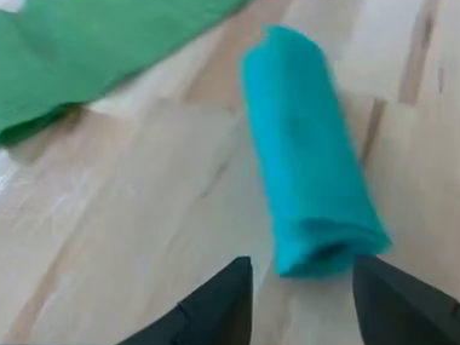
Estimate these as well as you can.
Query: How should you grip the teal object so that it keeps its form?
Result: Gently, across its sides
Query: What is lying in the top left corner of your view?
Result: It looks like a piece of green cloth.
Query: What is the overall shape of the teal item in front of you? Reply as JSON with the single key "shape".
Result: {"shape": "cylinder"}
Query: Next: overall length of the roll located at (315, 242). Report lengths in centimetres.
Result: approximately 10.8 centimetres
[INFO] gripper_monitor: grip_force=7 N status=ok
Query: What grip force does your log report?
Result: 7 N
